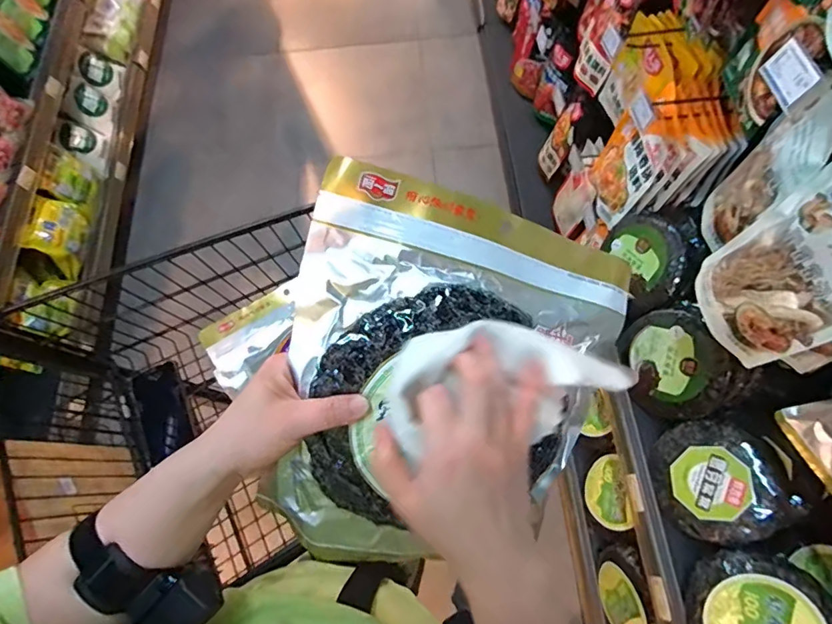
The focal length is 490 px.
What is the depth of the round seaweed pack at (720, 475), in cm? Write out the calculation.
Edges: (658, 504), (809, 504)
True size ≈ 26.8 cm
Size in pixels = 809 − 658 = 151 px
Distance = focal length × true size ÷ size in pixels = 490 × 26.8 ÷ 151 = 87.0 cm
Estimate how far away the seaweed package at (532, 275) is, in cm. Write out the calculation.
Edges: (471, 195), (359, 560)
True size ≈ 30.4 cm
Size in pixels = √((471 − 359)² + (560 − 195)²) = 382 px
Distance = focal length × true size ÷ size in pixels = 490 × 30.4 ÷ 382 = 39.0 cm
